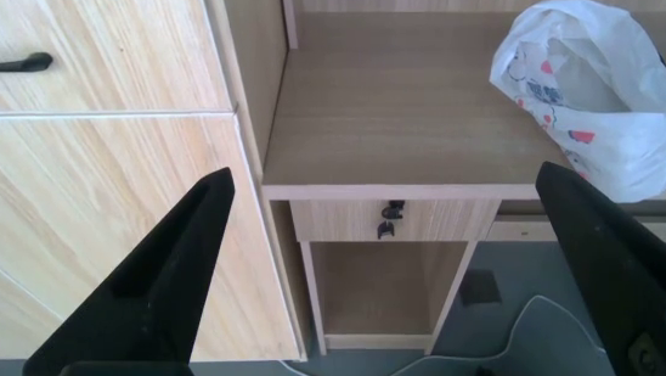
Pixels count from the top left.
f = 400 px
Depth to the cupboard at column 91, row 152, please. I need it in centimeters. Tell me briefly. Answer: The z-distance from the camera to the cupboard at column 91, row 152 is 46.7 cm.
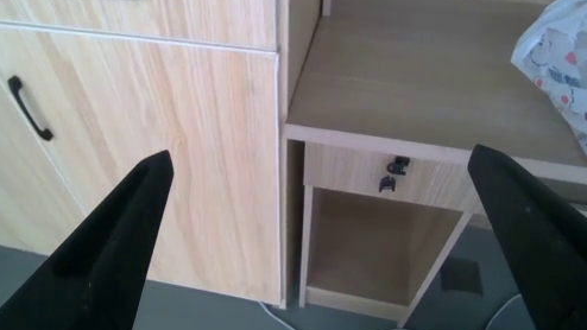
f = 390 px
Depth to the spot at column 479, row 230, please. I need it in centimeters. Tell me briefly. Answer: The z-distance from the camera to the spot at column 479, row 230 is 124.4 cm.
